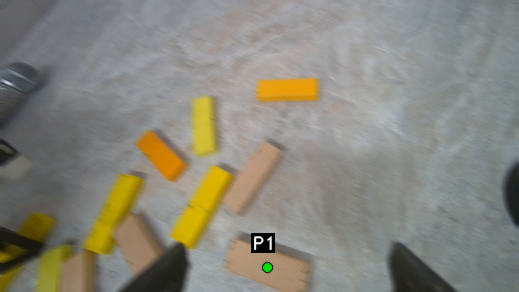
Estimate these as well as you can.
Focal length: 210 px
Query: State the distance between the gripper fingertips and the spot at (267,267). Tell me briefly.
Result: 0.145 m in a straight line.
